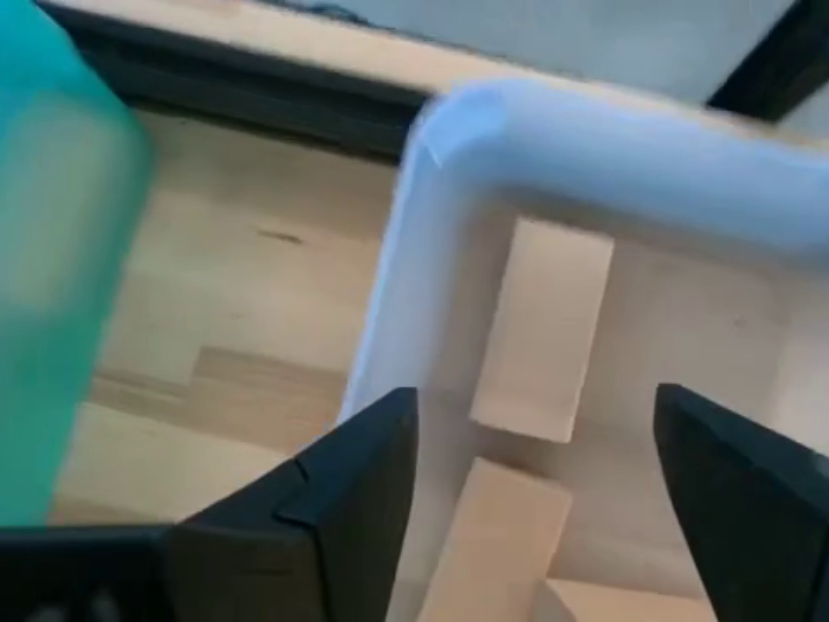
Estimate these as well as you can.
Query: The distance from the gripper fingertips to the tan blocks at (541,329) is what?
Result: about 57mm
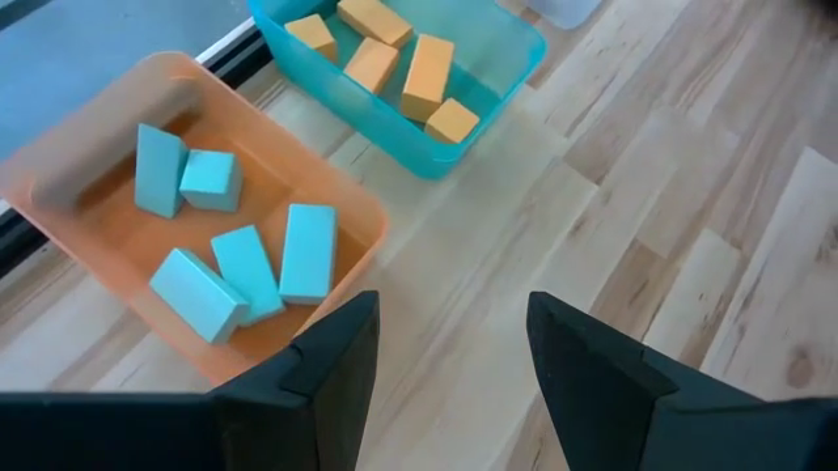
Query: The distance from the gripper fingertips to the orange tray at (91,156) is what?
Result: about 279mm
